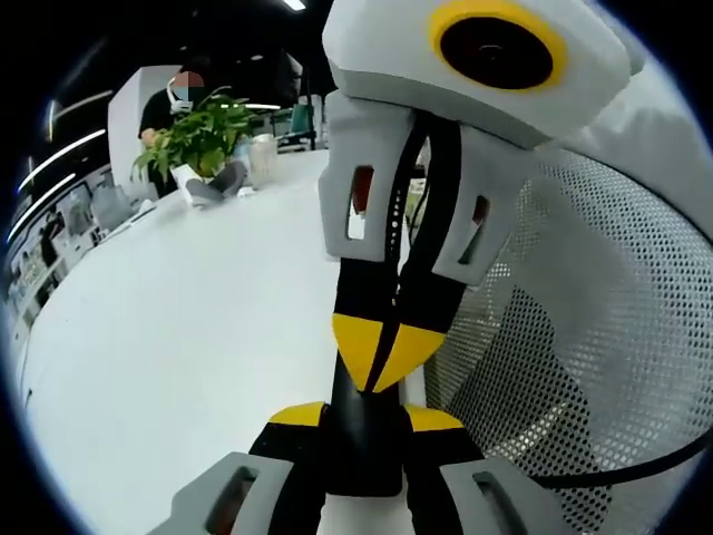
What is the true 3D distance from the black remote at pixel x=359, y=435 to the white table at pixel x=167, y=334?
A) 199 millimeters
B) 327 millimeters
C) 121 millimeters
A
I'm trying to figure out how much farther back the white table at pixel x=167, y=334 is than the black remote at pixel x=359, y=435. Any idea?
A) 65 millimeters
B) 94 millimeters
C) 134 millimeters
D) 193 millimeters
A
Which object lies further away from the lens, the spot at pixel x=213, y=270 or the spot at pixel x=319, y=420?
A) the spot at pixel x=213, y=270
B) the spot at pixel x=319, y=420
A
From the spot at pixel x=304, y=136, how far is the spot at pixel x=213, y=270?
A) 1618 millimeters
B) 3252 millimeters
A
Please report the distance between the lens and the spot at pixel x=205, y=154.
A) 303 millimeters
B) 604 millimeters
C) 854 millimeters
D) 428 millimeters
D
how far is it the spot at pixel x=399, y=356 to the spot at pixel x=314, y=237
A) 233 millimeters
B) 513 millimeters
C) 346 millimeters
A
